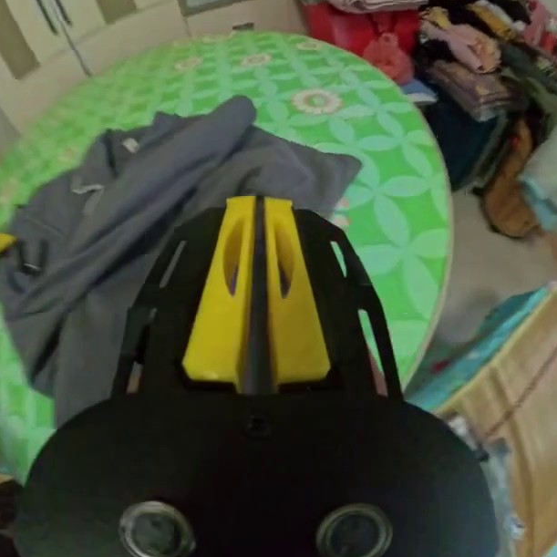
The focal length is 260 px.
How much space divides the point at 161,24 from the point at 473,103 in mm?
1393

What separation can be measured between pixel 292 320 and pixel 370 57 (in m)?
1.20

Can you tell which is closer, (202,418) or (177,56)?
(202,418)

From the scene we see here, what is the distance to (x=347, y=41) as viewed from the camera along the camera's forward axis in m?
0.73

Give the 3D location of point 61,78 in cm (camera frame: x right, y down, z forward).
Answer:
(-99.7, -86.1, 64.9)

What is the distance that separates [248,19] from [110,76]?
0.71 metres

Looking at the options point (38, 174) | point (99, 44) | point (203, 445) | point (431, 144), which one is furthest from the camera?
point (99, 44)

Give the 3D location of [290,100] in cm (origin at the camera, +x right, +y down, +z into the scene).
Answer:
(2.5, -30.8, 37.5)

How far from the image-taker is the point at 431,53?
757 millimetres

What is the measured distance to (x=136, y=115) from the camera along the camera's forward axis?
1.406 ft

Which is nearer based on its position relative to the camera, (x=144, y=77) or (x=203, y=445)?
(x=203, y=445)

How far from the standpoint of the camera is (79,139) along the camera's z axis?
43.3 cm

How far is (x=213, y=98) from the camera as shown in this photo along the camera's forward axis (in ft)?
1.35

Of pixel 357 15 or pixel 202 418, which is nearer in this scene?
pixel 202 418

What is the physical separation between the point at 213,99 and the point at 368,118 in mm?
303

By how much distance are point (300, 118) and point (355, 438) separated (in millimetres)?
415

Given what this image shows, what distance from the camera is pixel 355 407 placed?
5.4 cm

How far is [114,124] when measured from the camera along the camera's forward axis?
430mm

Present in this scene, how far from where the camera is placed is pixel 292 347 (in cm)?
7.1

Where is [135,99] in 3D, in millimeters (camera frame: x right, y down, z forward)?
(-356, -429, 464)

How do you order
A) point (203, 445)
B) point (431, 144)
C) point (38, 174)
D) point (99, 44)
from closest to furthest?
1. point (203, 445)
2. point (431, 144)
3. point (38, 174)
4. point (99, 44)

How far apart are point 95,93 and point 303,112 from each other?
29.27 inches

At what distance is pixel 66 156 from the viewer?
0.42 meters
